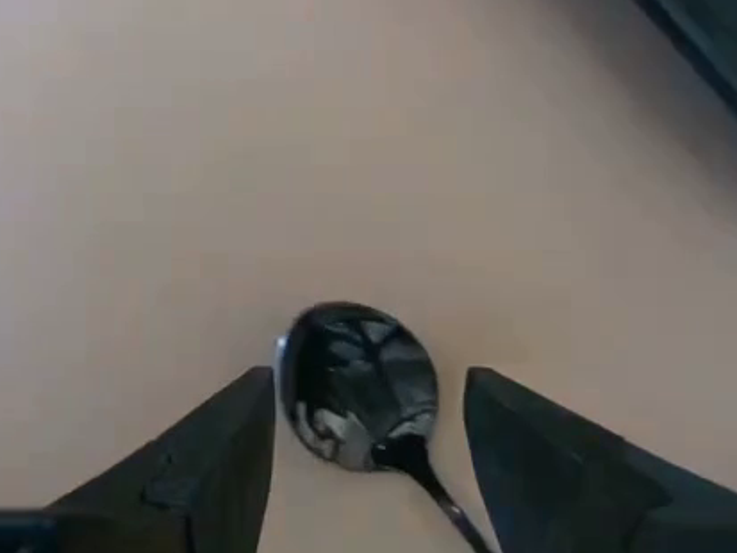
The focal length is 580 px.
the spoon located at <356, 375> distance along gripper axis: 2.2 cm
